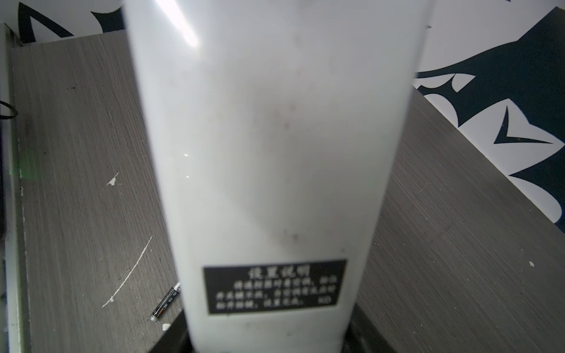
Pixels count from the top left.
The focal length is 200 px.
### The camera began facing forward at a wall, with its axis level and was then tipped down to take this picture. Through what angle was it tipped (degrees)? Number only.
61

